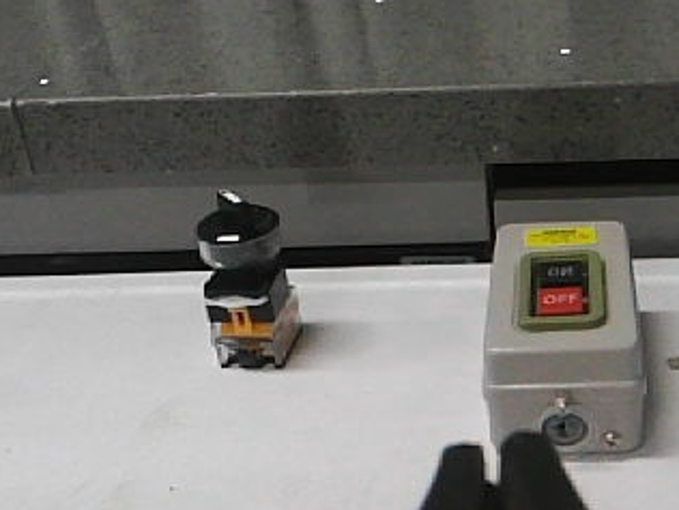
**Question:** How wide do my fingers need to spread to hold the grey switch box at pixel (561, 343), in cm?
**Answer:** Best guess: 5.6 cm.

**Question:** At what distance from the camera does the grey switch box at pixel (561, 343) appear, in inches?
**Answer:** Depth: 14.8 in.

